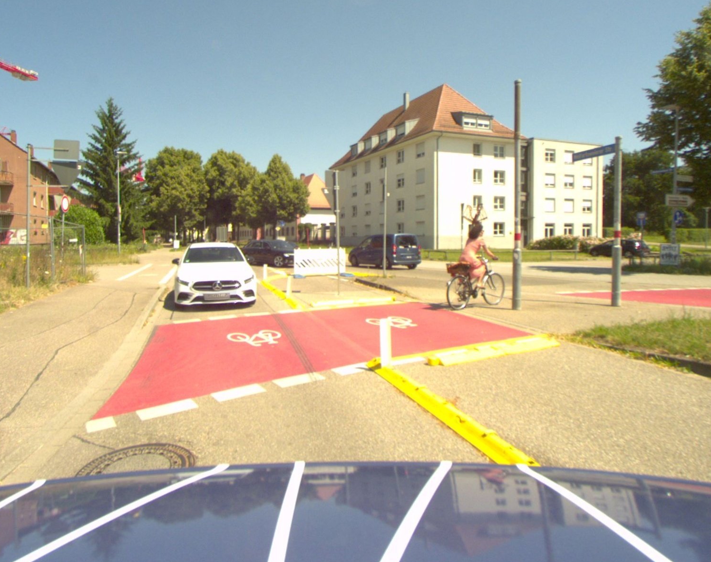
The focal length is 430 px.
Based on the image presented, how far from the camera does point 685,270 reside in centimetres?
1957

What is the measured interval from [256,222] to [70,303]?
49534 mm

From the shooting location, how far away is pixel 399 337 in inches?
287

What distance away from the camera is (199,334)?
7.35 meters

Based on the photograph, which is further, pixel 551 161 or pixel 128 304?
pixel 551 161

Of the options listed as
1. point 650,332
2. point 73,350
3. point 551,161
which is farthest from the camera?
point 551,161

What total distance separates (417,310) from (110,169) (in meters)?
50.2

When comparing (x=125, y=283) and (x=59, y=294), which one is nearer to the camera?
(x=59, y=294)

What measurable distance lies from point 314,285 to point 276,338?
7.55 m

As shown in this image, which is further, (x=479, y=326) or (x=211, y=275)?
(x=211, y=275)

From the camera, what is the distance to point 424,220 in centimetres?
4524

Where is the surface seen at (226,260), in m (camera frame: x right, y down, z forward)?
(-3.44, -0.54, 10.91)

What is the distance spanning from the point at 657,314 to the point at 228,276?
8.89m

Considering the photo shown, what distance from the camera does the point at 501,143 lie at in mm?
46589

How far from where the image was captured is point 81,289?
12071 mm

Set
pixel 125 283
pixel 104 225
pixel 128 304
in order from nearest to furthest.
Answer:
pixel 128 304 → pixel 125 283 → pixel 104 225

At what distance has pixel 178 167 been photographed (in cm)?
6924

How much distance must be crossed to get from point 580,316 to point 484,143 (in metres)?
40.0

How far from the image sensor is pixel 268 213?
48457 millimetres

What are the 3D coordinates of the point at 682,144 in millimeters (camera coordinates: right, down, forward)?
(14492, -6270, 21241)

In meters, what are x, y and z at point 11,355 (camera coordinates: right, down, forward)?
(-4.91, 1.07, 5.66)

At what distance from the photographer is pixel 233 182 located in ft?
219

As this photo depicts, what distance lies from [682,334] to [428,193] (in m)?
38.7
